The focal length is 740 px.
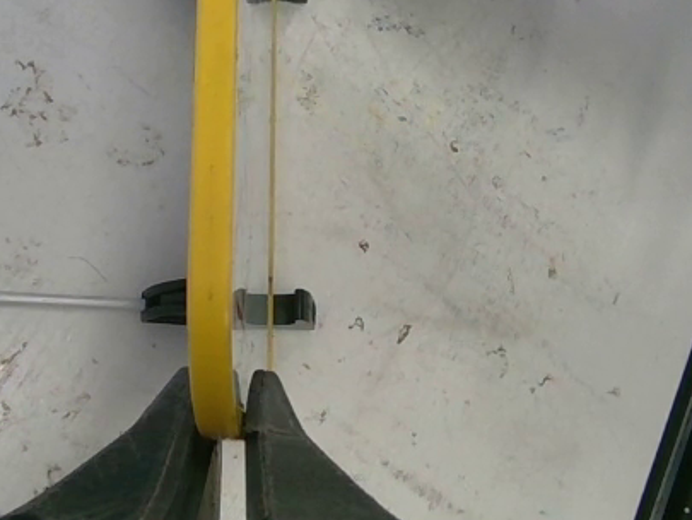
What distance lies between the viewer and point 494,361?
36.8cm

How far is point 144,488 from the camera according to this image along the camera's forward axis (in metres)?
0.083

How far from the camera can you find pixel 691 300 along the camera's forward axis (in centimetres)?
43.6

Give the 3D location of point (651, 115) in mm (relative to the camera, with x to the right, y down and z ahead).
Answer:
(175, -83, 456)

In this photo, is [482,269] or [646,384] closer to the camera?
[482,269]

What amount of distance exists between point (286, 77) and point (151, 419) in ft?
0.883

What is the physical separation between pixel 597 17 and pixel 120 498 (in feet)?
1.454

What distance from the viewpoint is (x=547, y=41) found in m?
0.433

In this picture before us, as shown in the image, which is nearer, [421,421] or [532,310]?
[421,421]

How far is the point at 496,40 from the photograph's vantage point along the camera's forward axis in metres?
0.417

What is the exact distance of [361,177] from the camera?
0.359m

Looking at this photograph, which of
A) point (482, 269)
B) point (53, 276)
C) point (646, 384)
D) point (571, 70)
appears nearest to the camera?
point (53, 276)

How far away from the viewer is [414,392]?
0.345m

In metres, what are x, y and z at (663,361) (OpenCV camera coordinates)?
(0.169, 0.055, 0.417)

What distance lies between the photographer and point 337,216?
34.8 cm

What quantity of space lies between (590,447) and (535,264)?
95 millimetres

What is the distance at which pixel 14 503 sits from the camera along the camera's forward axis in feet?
0.849

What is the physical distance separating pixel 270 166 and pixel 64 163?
91 mm

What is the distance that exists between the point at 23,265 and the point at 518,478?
246 millimetres

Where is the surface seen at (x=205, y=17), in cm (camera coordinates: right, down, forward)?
(-1.8, -3.1, 9.5)

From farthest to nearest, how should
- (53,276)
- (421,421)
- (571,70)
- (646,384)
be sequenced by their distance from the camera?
(571,70)
(646,384)
(421,421)
(53,276)

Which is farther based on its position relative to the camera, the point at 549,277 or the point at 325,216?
the point at 549,277

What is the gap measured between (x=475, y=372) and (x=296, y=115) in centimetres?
14.9
